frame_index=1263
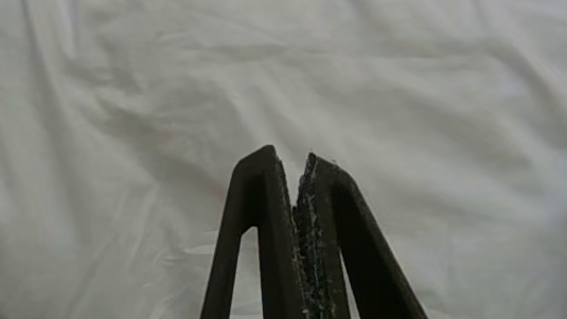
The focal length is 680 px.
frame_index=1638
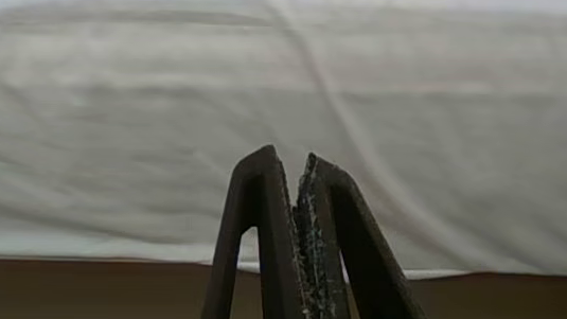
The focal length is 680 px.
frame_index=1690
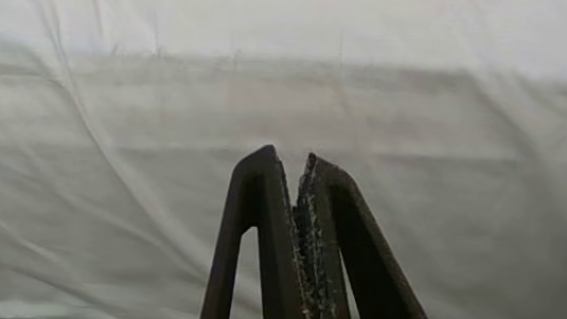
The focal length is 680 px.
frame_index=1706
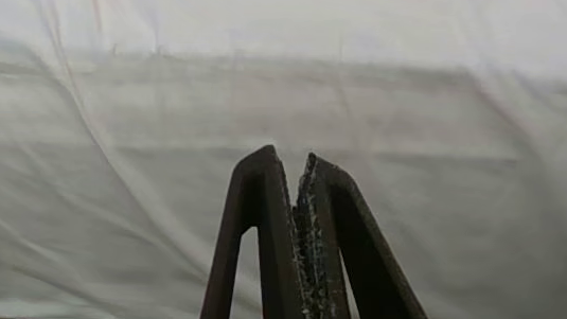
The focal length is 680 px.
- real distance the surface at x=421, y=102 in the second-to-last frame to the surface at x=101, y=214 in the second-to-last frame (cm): 21.7
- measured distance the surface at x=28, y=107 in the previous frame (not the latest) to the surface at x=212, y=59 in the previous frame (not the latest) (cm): 11.9
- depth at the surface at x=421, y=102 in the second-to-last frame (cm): 40.0
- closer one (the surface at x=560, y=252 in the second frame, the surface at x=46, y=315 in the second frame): surface at x=560, y=252 in the second frame
